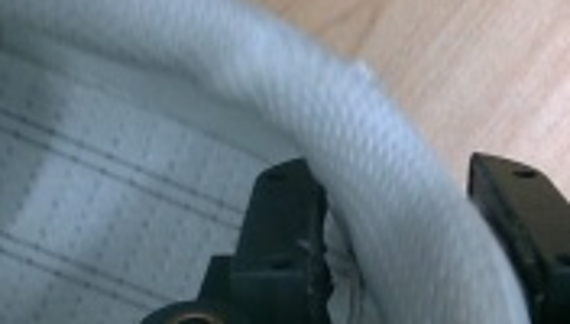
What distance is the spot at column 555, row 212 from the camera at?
3.5 in.
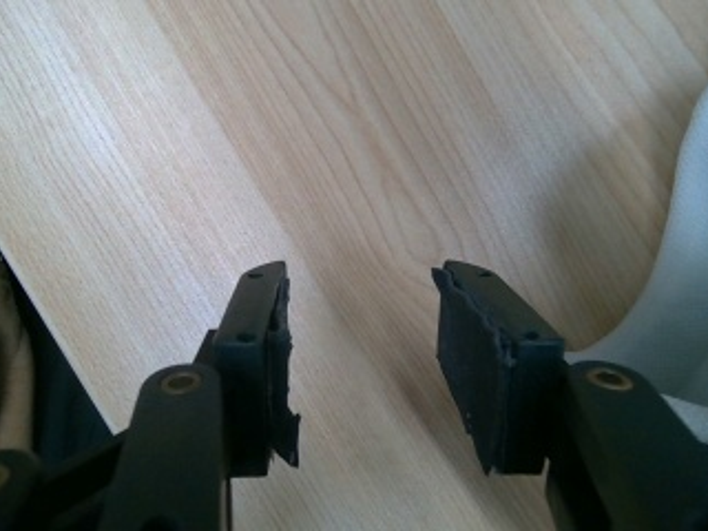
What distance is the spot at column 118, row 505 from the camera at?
1.9 in.
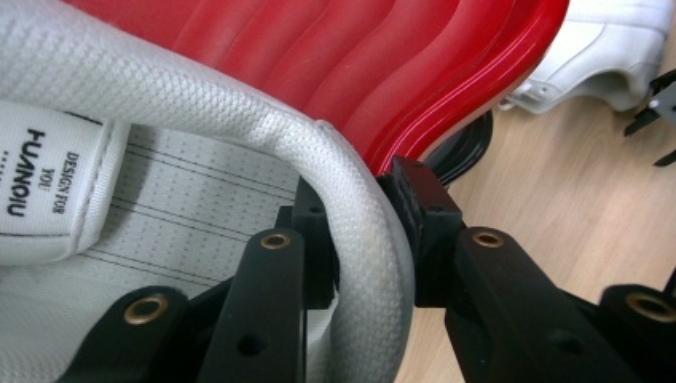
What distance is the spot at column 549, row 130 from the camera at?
16.5 in.
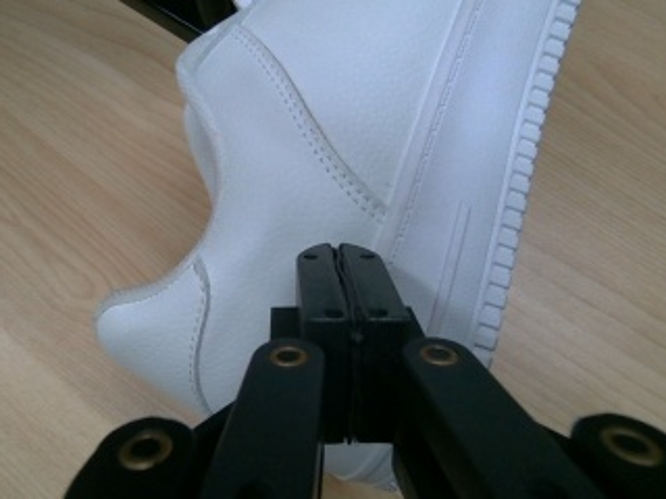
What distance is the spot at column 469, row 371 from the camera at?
2.7 in.
